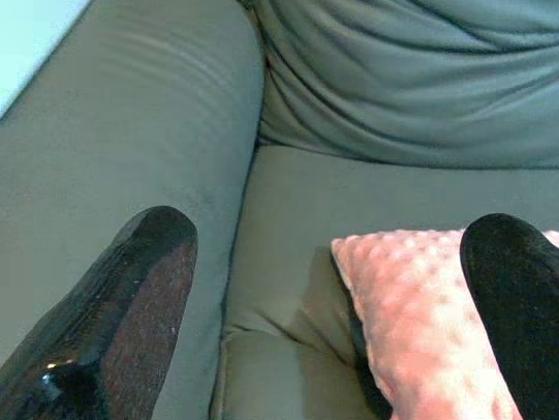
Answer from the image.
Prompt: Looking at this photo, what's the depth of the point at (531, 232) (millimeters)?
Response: 86 millimeters

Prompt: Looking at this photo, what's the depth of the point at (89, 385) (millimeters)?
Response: 59 millimeters

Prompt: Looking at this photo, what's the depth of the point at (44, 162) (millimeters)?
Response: 269 millimeters

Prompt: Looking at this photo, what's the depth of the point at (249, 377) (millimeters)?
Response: 321 millimeters

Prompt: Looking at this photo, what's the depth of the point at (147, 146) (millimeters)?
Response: 317 millimeters

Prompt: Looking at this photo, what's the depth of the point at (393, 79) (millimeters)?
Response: 472 millimeters

